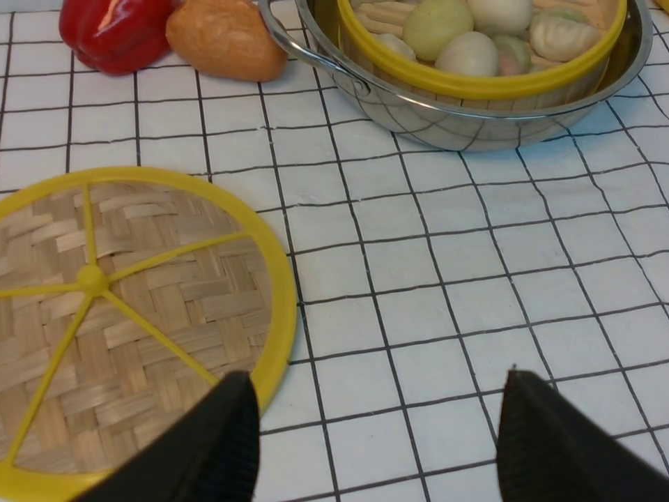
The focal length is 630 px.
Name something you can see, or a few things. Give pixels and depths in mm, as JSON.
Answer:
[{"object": "lid", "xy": [93, 321], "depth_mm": 347}]

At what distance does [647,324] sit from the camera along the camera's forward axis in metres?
0.403

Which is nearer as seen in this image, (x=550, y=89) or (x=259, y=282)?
(x=259, y=282)

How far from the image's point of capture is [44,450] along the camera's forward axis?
32.0 centimetres

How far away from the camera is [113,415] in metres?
0.327

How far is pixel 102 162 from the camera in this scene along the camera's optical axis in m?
0.453

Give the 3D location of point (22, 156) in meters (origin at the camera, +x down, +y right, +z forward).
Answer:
(-0.065, -0.216, 0.451)

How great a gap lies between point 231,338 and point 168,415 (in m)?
0.052

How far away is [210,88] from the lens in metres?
0.503

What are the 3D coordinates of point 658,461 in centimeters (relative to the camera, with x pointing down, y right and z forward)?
(12.1, 18.5, 35.1)

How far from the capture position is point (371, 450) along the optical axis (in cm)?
34.7

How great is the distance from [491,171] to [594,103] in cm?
8.6

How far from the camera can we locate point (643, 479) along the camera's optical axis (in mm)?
77

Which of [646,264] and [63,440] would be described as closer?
[63,440]

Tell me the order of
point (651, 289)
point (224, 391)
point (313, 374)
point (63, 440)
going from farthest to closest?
point (651, 289), point (313, 374), point (63, 440), point (224, 391)

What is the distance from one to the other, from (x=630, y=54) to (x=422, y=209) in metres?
0.192

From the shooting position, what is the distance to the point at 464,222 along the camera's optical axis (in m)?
0.441

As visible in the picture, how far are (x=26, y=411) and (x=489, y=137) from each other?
12.92 inches
